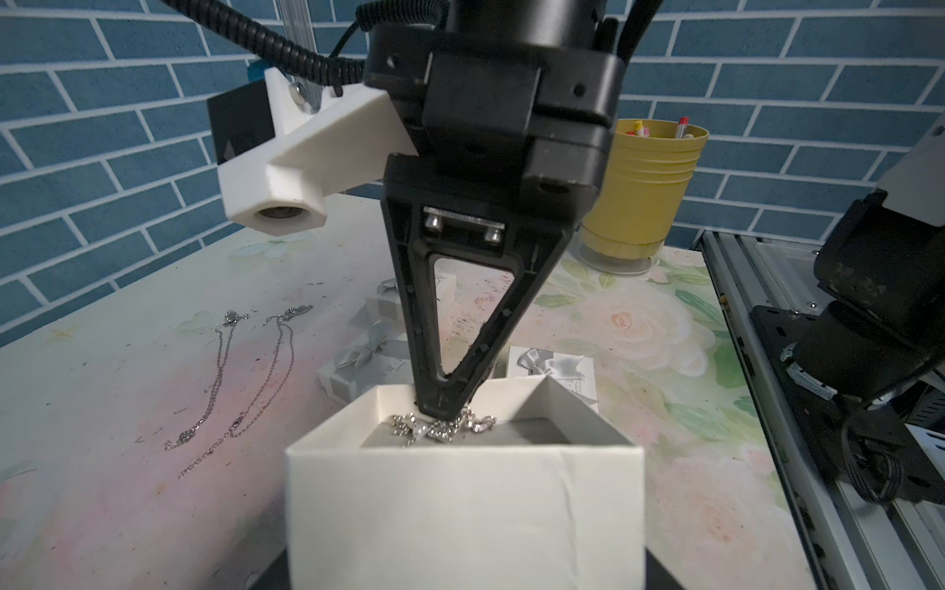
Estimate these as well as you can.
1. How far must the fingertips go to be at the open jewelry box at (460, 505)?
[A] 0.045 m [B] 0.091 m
[A] 0.045 m
